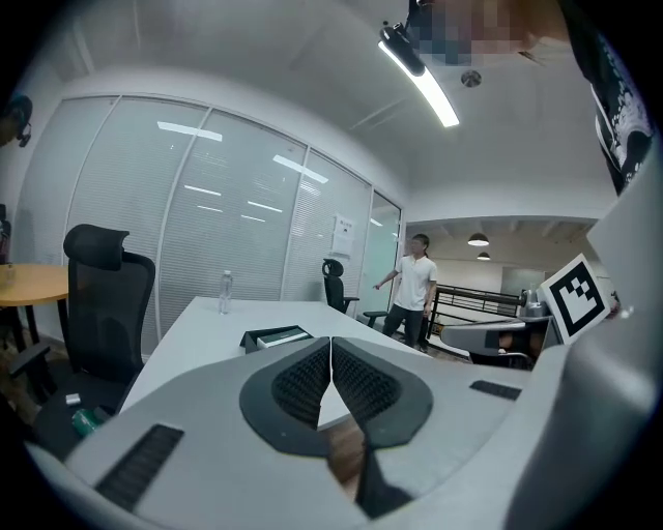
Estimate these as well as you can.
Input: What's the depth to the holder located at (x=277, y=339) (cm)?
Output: 44.5 cm.
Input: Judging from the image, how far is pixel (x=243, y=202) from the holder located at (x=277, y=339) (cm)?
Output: 123.0 cm.
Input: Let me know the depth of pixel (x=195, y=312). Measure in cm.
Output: 63.9 cm.
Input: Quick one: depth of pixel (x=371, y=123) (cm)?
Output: 184.0 cm.
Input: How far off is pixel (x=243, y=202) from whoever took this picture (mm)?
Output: 1213 mm.
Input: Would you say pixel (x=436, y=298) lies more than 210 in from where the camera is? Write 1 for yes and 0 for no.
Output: 0
